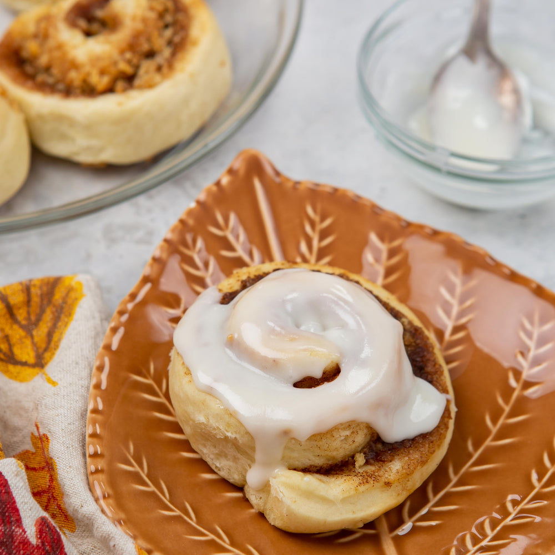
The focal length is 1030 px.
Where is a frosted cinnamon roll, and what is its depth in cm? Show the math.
Position in the image: (311, 393)
Edges: (187, 311), (429, 473)
Apparent span = √((429 - 187)² + (473 - 311)²) = 291 px
Actual span ≈ 8.0 cm
Depth = focal length · actual span / apparent span = 1030 · 8.0 / 291 = 28.3 cm
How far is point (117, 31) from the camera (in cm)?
39.4
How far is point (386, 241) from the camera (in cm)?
33.2
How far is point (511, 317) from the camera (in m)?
0.312
